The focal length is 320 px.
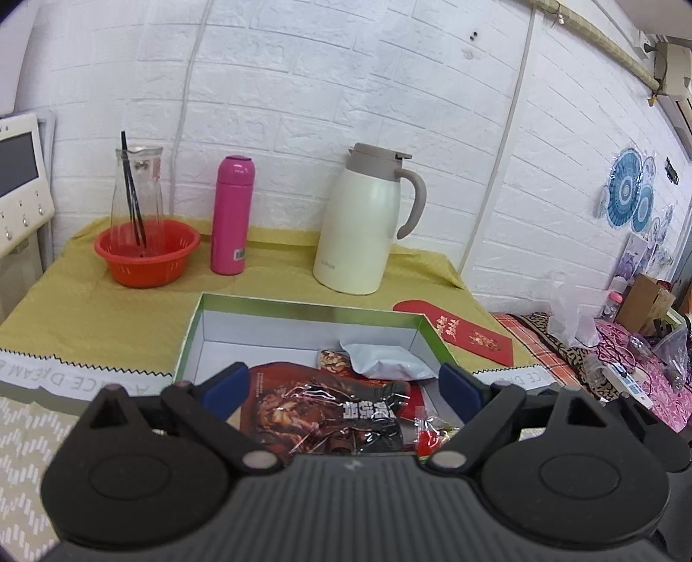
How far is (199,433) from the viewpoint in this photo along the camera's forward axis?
0.07 metres

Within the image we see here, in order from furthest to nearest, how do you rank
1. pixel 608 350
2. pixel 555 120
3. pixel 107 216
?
pixel 608 350
pixel 555 120
pixel 107 216

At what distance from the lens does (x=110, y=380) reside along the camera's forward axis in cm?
25.4

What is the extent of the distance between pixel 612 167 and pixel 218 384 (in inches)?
47.18

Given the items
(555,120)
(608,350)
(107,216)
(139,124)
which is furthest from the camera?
(608,350)

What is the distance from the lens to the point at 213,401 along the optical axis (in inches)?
3.99

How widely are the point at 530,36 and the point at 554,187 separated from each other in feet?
1.37

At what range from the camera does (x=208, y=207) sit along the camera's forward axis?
21.21 inches

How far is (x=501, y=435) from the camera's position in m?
0.07

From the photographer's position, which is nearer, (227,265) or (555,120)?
(227,265)

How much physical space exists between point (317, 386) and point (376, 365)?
94mm

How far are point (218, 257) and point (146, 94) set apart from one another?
334mm

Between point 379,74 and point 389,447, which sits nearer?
point 389,447

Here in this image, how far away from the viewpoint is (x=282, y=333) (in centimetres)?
37.2

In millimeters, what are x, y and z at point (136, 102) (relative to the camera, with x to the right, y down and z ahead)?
(-387, -325, 397)

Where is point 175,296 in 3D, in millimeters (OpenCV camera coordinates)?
(-263, 13, 417)

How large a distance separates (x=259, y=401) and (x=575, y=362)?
0.80m

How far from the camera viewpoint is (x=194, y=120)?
0.46m

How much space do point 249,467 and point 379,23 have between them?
0.66m

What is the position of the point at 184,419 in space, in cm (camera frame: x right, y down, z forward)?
(-4.5, 3.5, 7.1)

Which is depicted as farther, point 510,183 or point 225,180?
point 510,183

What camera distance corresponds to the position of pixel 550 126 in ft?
2.10

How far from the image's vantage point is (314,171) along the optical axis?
566mm
